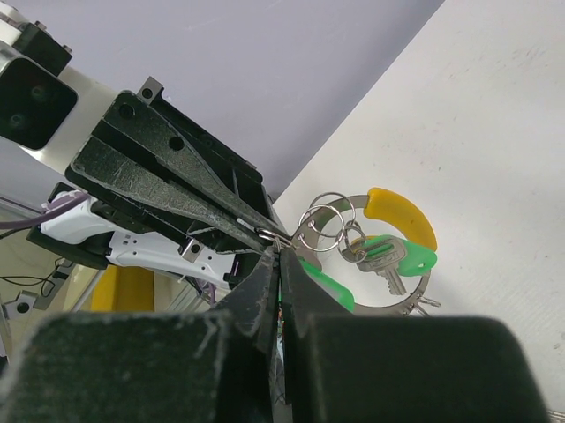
* **front-most of point 44,181, point 480,81:** point 480,81
* **farthest of point 204,72 and point 53,28:** point 204,72
* **point 282,26 depth value:** 26.4 inches
* **straight-line distance point 44,181 to point 53,28:** 11.0 inches
* **point 143,191 depth estimate:** 7.2 inches
* **spatial distance point 204,72 to point 282,26:** 7.0 inches
* **sensor-to-point 259,33 distance:** 26.1 inches
